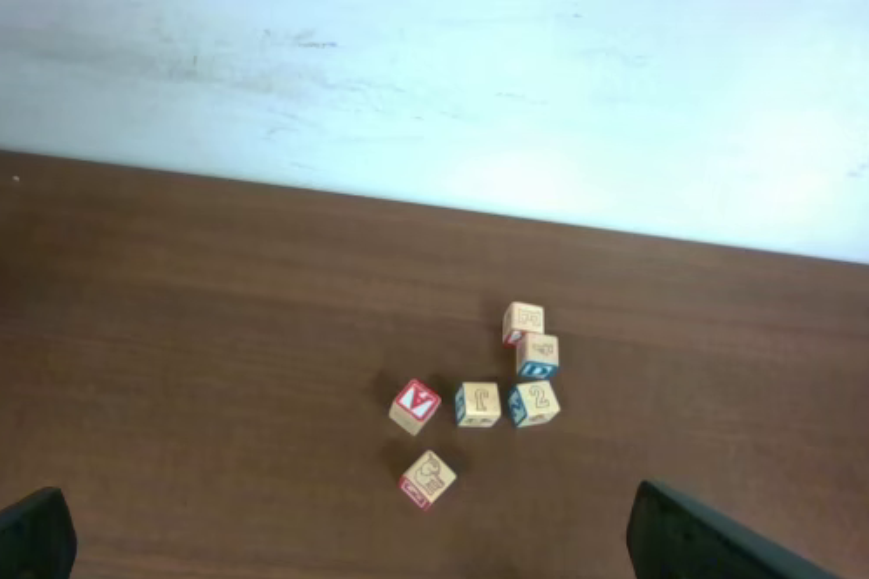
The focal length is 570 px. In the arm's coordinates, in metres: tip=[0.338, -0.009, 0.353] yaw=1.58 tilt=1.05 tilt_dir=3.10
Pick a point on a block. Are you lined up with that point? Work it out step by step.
Block: pixel (430, 476)
Where the gripper would land if it went straight down: below the image
Gap right in the image: about 0.090 m
Gap up in the image: about 0.116 m
Image right, in the arm's axes = (cos(yaw), sin(yaw)) = (cos(1.58), sin(1.58)) = (-0.009, 1.000)
Image up, in the arm's axes = (-sin(yaw), cos(yaw)) = (-1.000, -0.009)
Move = gap right * image right + gap up * image up = 0.090 * (-0.009, 1.000) + 0.116 * (-1.000, -0.009) = (-0.117, 0.089) m
Target = tip + move = (0.338, -0.009) + (-0.117, 0.089) = (0.221, 0.080) m
Length of the move = sqrt((-0.117)^2 + 0.089^2) = 0.147 m
Lined up (within 0.02 m)? 0.147 >= 0.02, so no
